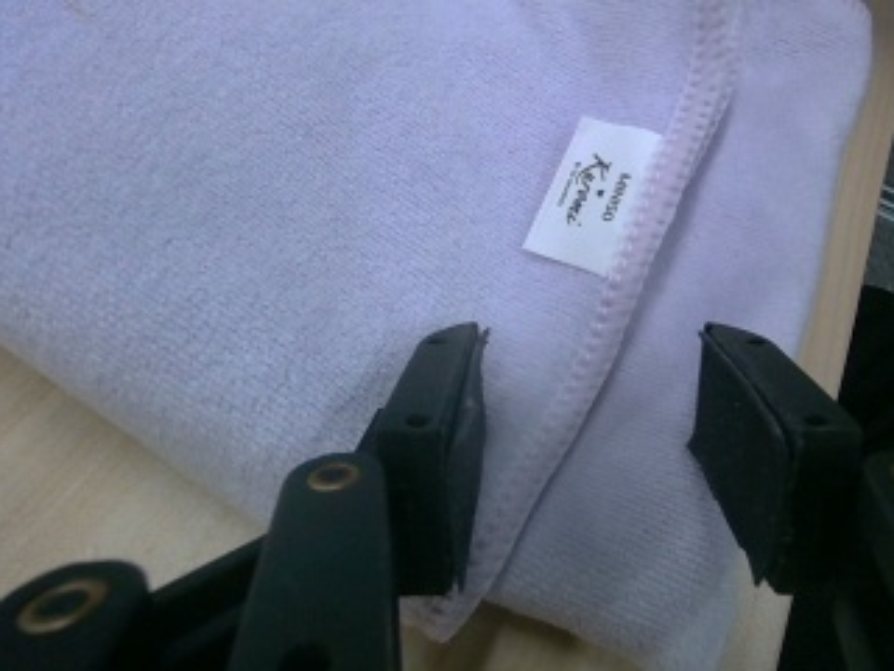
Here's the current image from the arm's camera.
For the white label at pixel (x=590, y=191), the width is 19 millimeters.
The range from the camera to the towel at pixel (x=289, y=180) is 125 millimeters.
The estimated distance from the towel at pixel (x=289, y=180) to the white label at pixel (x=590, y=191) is 65 millimeters.
